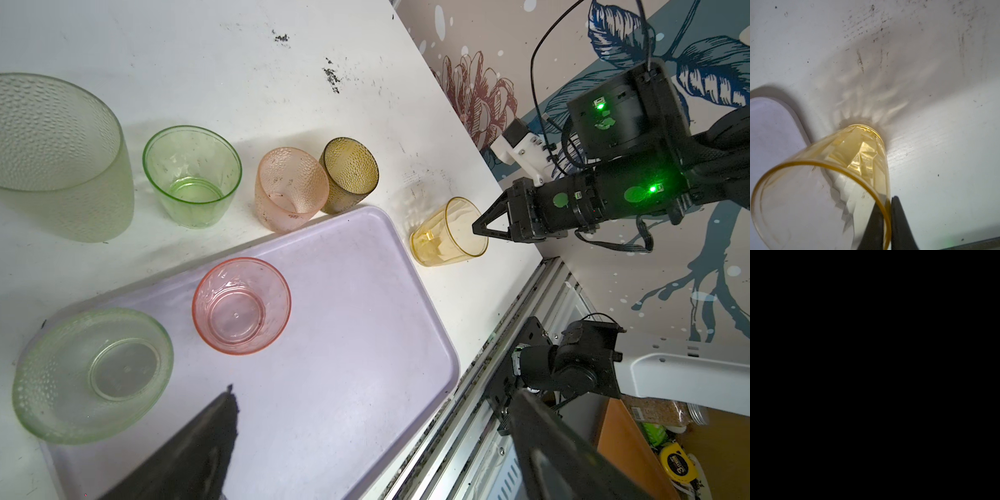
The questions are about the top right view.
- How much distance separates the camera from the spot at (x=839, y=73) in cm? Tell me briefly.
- It's 14.8 centimetres away.
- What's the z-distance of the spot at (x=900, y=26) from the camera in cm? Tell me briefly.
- Around 12.5 centimetres.
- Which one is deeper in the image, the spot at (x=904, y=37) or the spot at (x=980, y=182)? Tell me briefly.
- It's the spot at (x=980, y=182).
